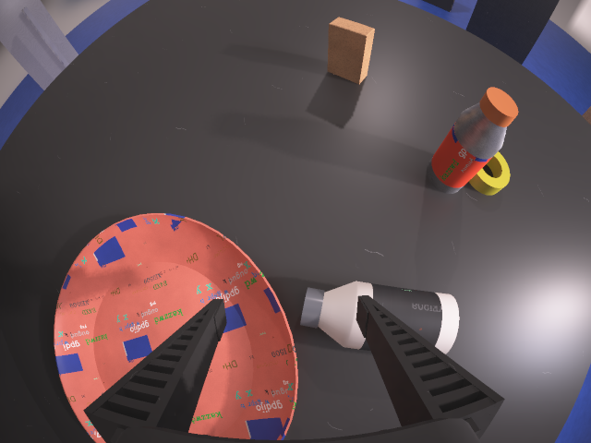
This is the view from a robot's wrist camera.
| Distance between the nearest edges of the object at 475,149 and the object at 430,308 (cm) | 11 |
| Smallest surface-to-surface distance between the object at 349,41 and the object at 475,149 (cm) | 13 |
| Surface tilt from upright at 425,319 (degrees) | 84 |
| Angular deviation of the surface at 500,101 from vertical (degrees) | 90 |
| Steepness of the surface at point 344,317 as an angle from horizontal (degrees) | 31 |
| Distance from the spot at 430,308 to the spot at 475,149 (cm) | 13 |
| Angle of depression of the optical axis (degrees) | 71 |
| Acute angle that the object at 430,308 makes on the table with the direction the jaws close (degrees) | 13 |
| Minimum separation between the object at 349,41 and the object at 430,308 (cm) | 24 |
